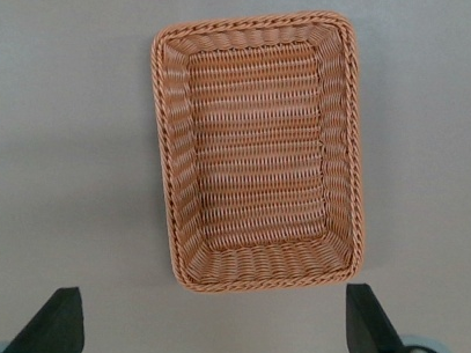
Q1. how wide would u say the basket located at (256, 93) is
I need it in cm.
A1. 23.9 centimetres

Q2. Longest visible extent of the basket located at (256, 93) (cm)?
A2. 34.0 centimetres

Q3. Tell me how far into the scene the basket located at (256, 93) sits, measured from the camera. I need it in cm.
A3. 59.1 centimetres

